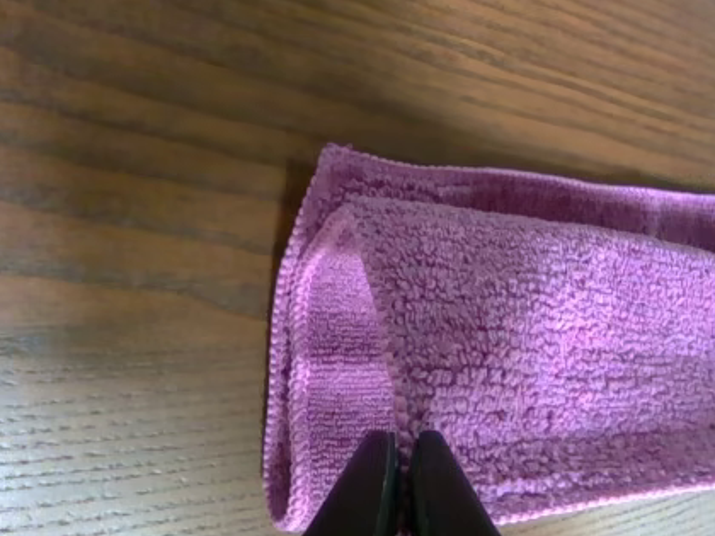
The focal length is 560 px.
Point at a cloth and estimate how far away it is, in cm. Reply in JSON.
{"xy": [596, 327], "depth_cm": 16.9}
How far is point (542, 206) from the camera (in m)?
0.197
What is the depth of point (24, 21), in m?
0.123
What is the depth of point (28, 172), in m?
0.126
